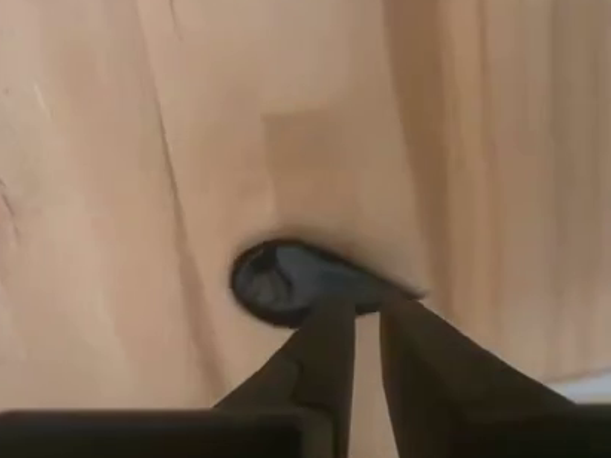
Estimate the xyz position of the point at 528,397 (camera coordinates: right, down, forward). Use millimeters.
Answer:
(28, 21, 60)

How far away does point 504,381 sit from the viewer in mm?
65

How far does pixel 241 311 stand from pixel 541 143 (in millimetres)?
189

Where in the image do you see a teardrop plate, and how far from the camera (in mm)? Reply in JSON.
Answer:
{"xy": [284, 280], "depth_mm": 253}

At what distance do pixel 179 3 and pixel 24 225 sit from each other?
5.03 inches

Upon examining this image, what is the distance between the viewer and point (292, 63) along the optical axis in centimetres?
23.2

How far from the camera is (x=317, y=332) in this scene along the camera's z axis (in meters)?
0.081

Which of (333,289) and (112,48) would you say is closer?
(112,48)

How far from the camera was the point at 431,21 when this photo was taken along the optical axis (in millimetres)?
234

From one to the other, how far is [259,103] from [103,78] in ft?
0.234

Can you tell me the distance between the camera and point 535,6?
23.9 centimetres

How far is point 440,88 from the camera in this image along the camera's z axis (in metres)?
0.244

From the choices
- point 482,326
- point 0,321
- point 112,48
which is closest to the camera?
point 112,48

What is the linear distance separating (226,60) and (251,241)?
9.0cm

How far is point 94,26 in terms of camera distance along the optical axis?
0.708 ft

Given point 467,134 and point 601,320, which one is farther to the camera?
point 601,320

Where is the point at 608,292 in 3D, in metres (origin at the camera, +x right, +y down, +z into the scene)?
(0.190, 0.039, 0.293)

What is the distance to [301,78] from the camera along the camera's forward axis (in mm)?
234
